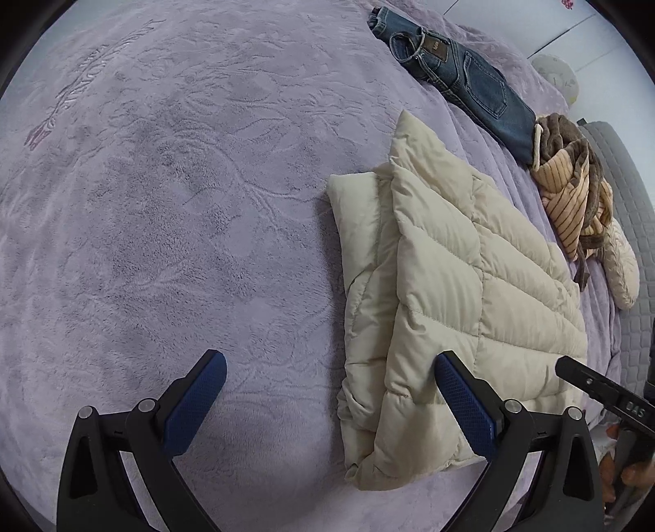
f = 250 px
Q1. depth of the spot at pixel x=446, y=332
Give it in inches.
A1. 4.9

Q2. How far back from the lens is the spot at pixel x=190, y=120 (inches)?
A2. 5.6

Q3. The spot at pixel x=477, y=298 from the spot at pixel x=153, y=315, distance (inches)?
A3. 7.6

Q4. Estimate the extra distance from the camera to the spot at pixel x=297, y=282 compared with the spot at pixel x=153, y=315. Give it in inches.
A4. 1.6

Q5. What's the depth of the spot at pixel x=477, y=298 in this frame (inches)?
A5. 5.5

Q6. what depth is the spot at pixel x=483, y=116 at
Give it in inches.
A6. 13.0

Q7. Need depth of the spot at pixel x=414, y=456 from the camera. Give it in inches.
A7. 3.9

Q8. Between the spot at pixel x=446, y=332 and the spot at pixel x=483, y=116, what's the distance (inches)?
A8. 17.5

